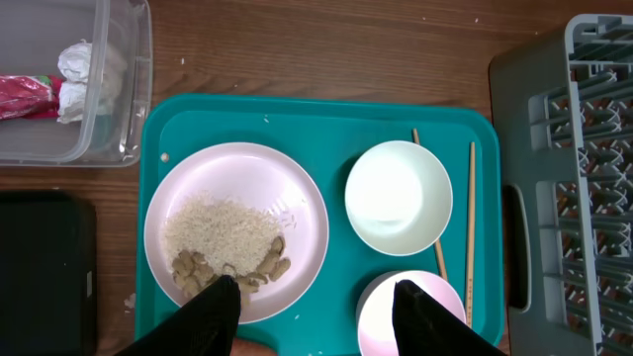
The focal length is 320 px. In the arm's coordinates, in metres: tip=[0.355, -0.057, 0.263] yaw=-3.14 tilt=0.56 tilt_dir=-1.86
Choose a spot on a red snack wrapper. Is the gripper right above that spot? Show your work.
Red snack wrapper: at (30, 93)
Where the gripper would land: (273, 227)
Error right in the image ≈ -0.233 m
Error up in the image ≈ 0.127 m
Image right, in the arm's axes = (cos(yaw), sin(yaw)) = (cos(-3.14), sin(-3.14)) = (-1.000, -0.002)
Image up, in the arm's axes = (-sin(yaw), cos(yaw)) = (0.002, -1.000)
Move = error right * image right + error up * image up = -0.233 * (-1.000, -0.002) + 0.127 * (0.002, -1.000) = (0.233, -0.127) m
New position = tip + move = (0.355, -0.057) + (0.233, -0.127) = (0.588, -0.184) m
Length of the move = sqrt(0.233^2 + (-0.127)^2) = 0.265 m
Lined up (within 0.02 m)? 0.265 >= 0.02, so no
